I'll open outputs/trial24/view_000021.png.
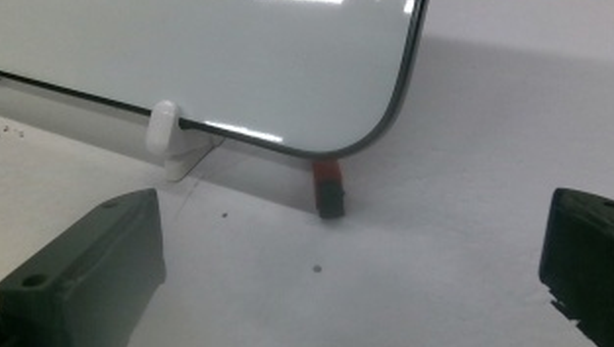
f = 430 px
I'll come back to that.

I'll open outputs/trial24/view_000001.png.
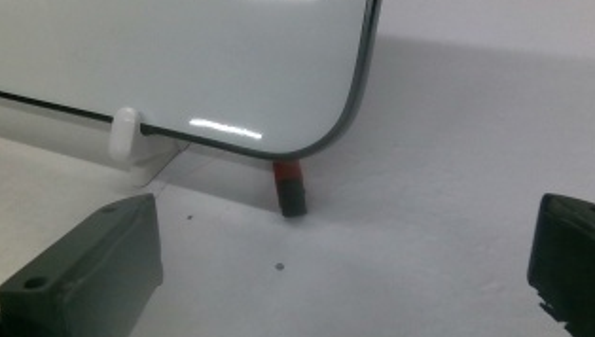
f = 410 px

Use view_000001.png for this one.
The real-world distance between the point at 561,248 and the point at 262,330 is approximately 9 cm.
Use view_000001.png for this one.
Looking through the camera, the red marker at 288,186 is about 16 cm away.
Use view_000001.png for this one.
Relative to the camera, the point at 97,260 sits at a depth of 7 cm.
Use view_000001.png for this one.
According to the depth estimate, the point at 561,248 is 8 cm from the camera.
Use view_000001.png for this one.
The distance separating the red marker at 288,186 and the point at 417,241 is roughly 5 cm.
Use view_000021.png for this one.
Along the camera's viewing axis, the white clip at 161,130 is 17 cm out.
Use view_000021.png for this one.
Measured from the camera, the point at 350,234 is 16 cm away.
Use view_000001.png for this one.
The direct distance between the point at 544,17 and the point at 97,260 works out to 30 cm.
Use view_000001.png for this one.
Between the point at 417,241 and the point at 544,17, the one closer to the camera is the point at 417,241.
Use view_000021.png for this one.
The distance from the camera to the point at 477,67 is 24 cm.
